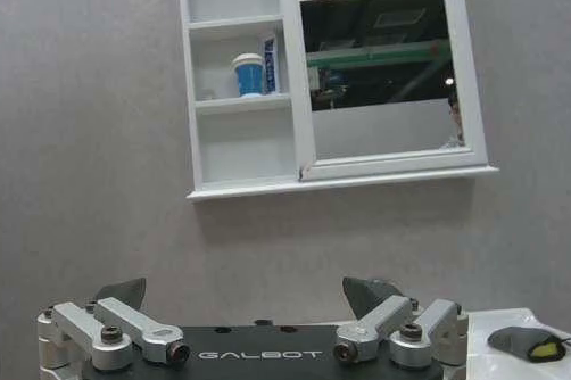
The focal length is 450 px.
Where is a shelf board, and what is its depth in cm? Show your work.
Pixel: (264, 101)
Edge pixels: (196, 108), (290, 100)
Size in the image = sqrt((290 - 196)**2 + (108 - 100)**2) = 94 px
Real size ~ 25.5 cm
Depth = focal length * real size / size in the image = 450 * 25.5 / 94 = 122.1 cm
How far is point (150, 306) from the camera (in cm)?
127.2
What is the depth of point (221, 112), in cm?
126.1
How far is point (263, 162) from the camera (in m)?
1.273
